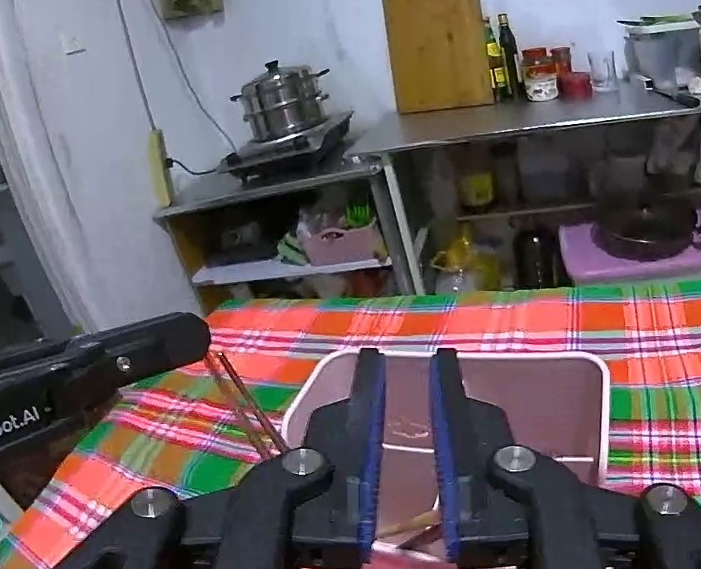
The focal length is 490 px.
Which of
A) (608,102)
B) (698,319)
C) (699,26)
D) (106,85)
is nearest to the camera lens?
(698,319)

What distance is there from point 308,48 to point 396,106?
0.374m

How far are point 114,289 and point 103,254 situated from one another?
0.107 m

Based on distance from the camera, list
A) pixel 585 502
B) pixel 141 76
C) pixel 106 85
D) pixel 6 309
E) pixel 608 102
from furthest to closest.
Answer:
pixel 6 309 > pixel 141 76 > pixel 106 85 > pixel 608 102 > pixel 585 502

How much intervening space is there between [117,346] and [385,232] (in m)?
1.175

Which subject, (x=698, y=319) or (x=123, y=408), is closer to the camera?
(x=698, y=319)

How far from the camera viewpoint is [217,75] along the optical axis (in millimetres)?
1688

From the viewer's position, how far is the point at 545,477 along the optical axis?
7.3 centimetres

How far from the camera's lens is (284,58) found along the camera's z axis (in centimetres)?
159.1

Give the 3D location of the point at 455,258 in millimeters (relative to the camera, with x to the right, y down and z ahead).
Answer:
(334, -83, 1552)

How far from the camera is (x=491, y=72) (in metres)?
1.358

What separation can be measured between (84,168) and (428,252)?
1.053 meters

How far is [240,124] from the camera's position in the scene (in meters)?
1.723

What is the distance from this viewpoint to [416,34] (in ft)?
4.567

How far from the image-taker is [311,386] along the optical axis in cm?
25.6

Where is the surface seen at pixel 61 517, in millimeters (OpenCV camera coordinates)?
(-286, 231, 382)

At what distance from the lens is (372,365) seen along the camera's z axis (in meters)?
0.115

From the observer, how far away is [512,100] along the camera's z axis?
1.350m

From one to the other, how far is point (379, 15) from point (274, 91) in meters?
0.456

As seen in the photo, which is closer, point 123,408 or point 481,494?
point 481,494

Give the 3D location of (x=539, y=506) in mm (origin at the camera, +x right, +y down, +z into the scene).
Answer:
(28, 35, 67)

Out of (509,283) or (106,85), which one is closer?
(106,85)

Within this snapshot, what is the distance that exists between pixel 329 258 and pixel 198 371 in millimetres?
851
